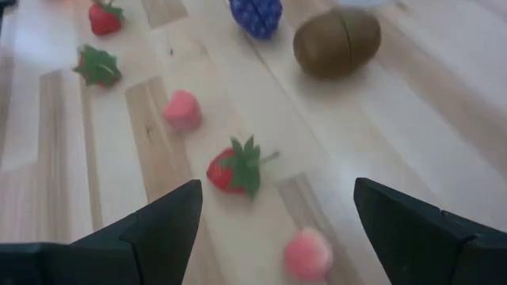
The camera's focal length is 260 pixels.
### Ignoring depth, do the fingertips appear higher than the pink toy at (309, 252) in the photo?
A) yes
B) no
A) yes

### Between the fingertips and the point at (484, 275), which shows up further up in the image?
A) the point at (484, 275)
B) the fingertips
B) the fingertips

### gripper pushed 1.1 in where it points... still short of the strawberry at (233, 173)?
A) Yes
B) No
A) Yes

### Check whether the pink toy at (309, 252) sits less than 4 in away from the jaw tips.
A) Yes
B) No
A) Yes

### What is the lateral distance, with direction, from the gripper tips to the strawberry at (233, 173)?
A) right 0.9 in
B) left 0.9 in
B) left 0.9 in

